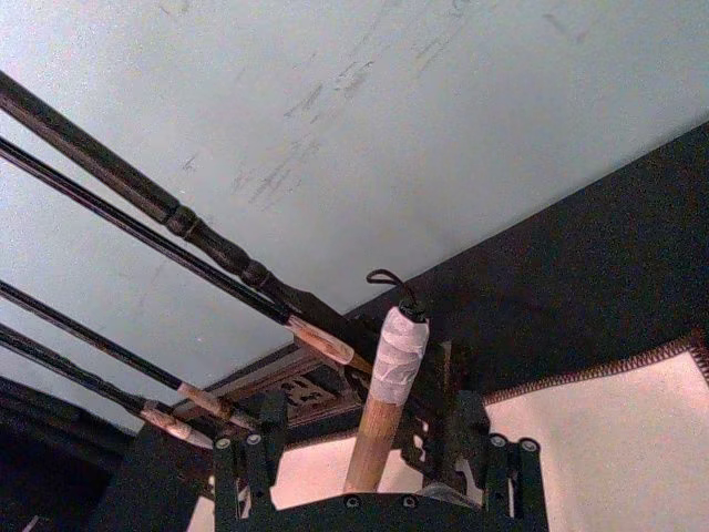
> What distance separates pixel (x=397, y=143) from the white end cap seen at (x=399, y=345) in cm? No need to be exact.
roughly 23 cm
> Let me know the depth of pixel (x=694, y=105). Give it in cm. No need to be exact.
roughly 27 cm
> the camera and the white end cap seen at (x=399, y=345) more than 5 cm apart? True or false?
true
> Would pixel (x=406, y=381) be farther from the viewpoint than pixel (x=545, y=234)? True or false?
false
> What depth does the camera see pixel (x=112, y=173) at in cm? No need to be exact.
roughly 18 cm
